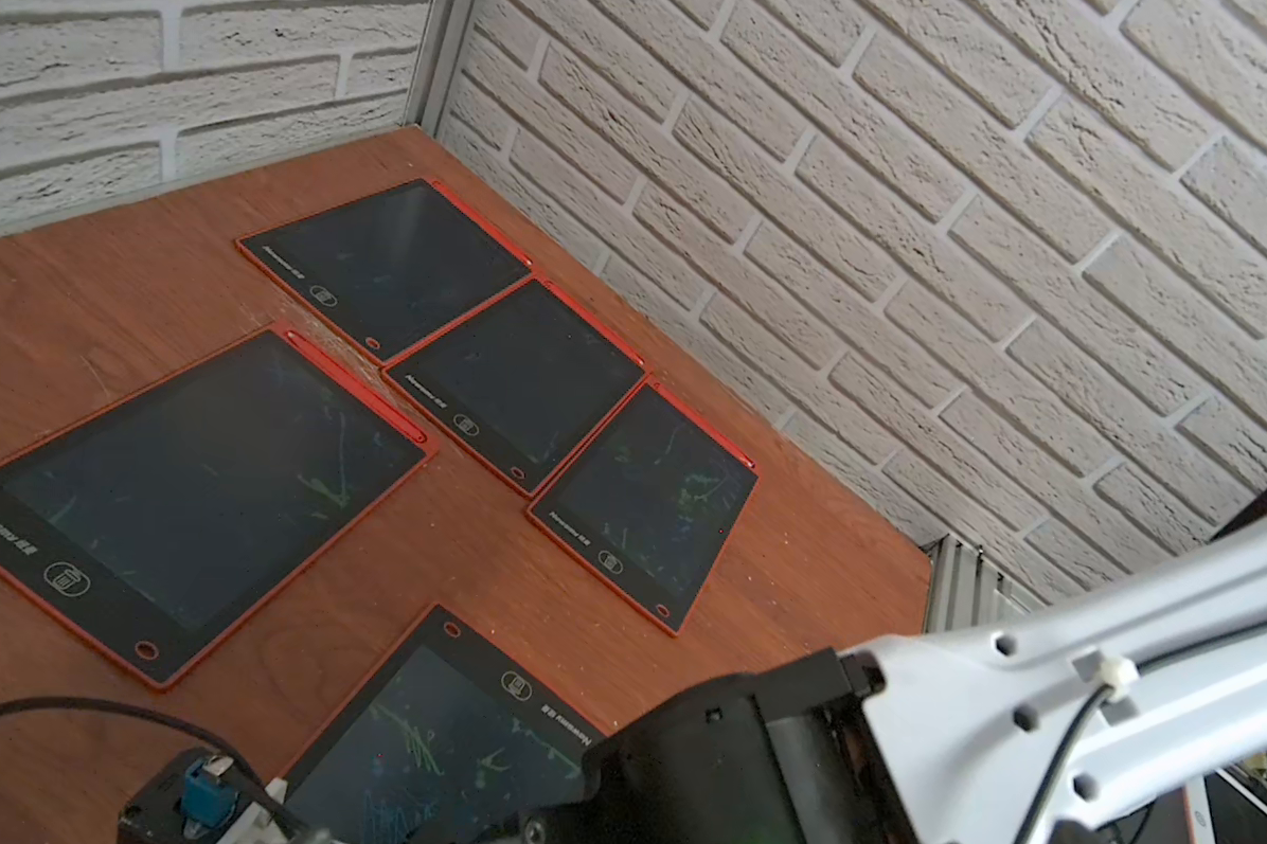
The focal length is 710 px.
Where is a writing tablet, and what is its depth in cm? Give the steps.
Pixel: (163, 513)
Edges: (115, 403), (278, 589)
Span in pixels = √((278 - 115)² + (589 - 403)²) = 247 px
True span ≈ 14.5 cm
Depth = focal length · true span / span in pixels = 710 · 14.5 / 247 = 41.7 cm
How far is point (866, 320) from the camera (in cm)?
68.8
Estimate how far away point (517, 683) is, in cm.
44.1
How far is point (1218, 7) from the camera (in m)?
0.494
